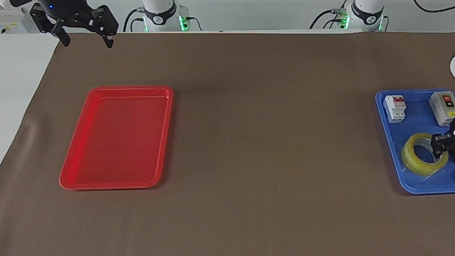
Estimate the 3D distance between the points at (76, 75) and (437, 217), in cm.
116.9
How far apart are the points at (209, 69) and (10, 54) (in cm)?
70.0
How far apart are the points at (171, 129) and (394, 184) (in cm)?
65.3
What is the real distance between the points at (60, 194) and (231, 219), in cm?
45.9
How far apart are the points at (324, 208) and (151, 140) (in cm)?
52.5
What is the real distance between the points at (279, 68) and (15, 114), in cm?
83.7
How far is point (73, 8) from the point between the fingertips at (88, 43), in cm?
13.5
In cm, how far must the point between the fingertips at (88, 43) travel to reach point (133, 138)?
34.8
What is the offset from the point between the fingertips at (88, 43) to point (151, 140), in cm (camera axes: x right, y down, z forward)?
4.9, 24.2, 25.4
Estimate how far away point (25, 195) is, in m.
0.876
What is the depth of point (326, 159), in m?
0.953
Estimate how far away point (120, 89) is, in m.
1.055
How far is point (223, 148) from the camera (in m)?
0.969
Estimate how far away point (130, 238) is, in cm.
82.0
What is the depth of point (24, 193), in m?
0.879
